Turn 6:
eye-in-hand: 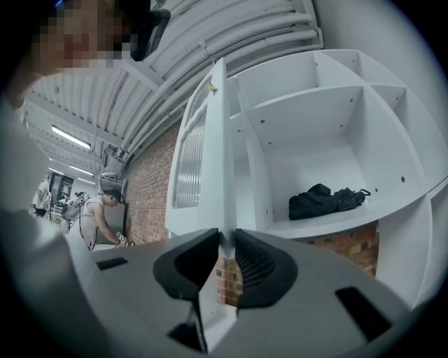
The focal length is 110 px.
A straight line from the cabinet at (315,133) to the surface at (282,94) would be 0.303 meters long.
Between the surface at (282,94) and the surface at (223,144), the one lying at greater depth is the surface at (282,94).
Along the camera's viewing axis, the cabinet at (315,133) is 0.328 meters out.
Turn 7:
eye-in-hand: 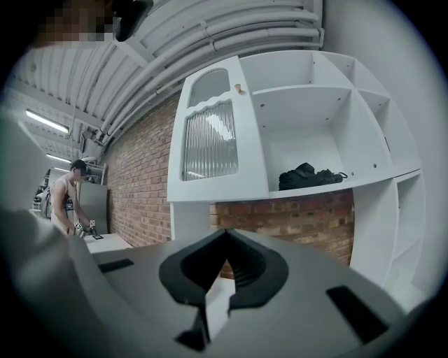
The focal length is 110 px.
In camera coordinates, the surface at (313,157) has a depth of 0.395 meters.
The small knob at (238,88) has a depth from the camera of 0.267 meters.
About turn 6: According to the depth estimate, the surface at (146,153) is 1.628 meters from the camera.
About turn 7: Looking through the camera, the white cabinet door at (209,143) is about 0.297 meters away.
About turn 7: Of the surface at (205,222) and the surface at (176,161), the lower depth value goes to the surface at (176,161).
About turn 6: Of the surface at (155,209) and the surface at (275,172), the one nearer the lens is the surface at (275,172).
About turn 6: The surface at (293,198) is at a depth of 0.311 meters.
